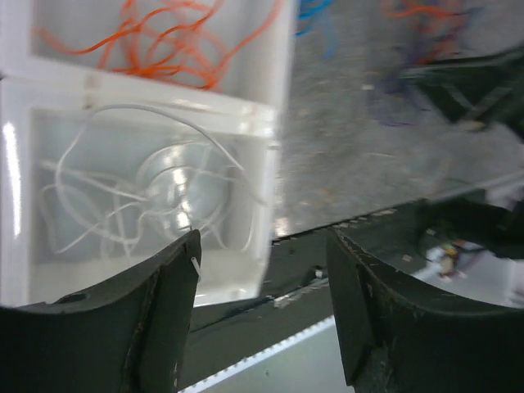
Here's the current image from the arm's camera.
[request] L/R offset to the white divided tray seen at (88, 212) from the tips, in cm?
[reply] 12.5 centimetres to the left
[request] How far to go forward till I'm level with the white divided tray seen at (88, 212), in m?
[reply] 0.058 metres
